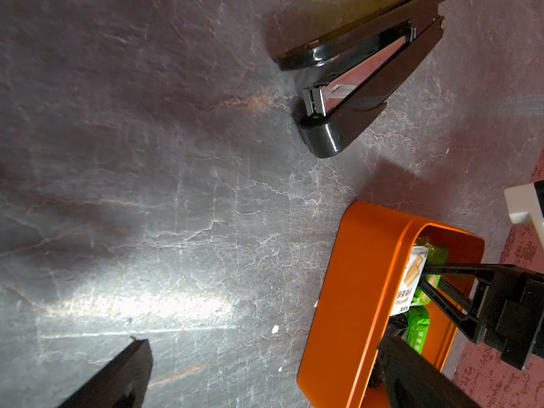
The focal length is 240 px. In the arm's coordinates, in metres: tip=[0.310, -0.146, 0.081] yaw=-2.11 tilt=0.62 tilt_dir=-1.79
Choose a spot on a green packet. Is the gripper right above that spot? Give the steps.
Green packet: pixel (418, 314)
Going straight down, the gripper lands at: (203, 271)
Error right in the picture ≈ 0.238 m
Error up in the picture ≈ -0.112 m
Picture right, in the arm's axes = (cos(yaw), sin(yaw)) = (cos(-2.11), sin(-2.11)) = (-0.513, -0.858)
Picture up, in the arm's axes = (-sin(yaw), cos(yaw)) = (0.858, -0.513)
Move = error right · picture right + error up · picture up = 0.238 · (-0.513, -0.858) + (-0.112) · (0.858, -0.513) = (-0.218, -0.147) m
Target = tip + move = (0.310, -0.146) + (-0.218, -0.147) = (0.092, -0.293) m
Length of the move = √((-0.218)² + (-0.147)²) = 0.263 m
Lined up (within 0.02 m)? 0.263 ≥ 0.02, so no
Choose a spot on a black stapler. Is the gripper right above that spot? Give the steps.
Black stapler: pixel (367, 56)
Going straight down, the gripper lands at: (203, 271)
Error right in the picture ≈ 0.111 m
Error up in the picture ≈ 0.124 m
Picture right, in the arm's axes = (cos(yaw), sin(yaw)) = (cos(-2.11), sin(-2.11)) = (-0.513, -0.858)
Picture up, in the arm's axes = (-sin(yaw), cos(yaw)) = (0.858, -0.513)
Move = error right · picture right + error up · picture up = 0.111 · (-0.513, -0.858) + 0.124 · (0.858, -0.513) = (0.049, -0.159) m
Target = tip + move = (0.310, -0.146) + (0.049, -0.159) = (0.359, -0.305) m
Length of the move = √(0.049² + (-0.159)²) = 0.166 m
Lined up (within 0.02 m)? 0.166 ≥ 0.02, so no
